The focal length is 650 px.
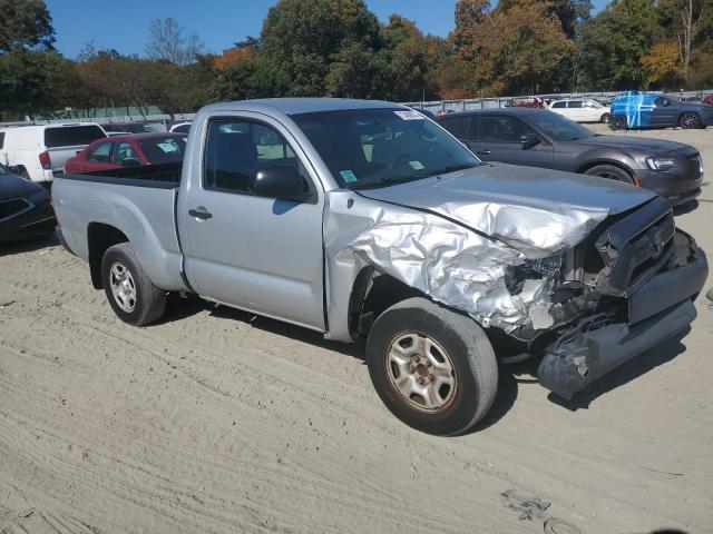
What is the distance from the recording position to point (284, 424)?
4035mm

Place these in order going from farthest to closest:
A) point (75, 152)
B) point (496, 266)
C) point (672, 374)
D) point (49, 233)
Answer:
point (75, 152) > point (49, 233) > point (672, 374) > point (496, 266)

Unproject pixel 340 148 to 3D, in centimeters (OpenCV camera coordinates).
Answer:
(-11, -80, 436)

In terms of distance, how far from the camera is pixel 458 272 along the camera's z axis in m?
3.44

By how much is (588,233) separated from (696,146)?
63.4 ft

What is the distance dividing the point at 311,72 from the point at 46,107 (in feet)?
66.7

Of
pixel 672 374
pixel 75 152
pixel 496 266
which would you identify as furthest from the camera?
pixel 75 152

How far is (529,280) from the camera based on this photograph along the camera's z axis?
344cm

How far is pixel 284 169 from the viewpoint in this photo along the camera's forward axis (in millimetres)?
4020

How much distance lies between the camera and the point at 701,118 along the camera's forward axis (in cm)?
2645

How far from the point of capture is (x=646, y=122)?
2756cm

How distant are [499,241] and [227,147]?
2318 millimetres

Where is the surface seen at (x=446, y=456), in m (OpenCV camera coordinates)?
(0.49, 1.05, 3.57)

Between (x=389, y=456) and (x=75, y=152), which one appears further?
(x=75, y=152)

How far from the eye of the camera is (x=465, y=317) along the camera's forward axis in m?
3.53

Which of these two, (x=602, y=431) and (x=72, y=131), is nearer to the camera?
(x=602, y=431)

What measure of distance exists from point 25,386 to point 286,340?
1.97m

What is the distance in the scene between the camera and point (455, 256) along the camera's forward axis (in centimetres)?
346

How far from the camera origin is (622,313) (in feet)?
12.0

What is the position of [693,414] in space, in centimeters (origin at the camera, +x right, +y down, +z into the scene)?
(200, 88, 384)

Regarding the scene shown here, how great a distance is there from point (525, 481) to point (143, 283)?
11.9 feet

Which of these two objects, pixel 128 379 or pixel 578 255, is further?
pixel 128 379

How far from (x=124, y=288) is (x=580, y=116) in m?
31.9
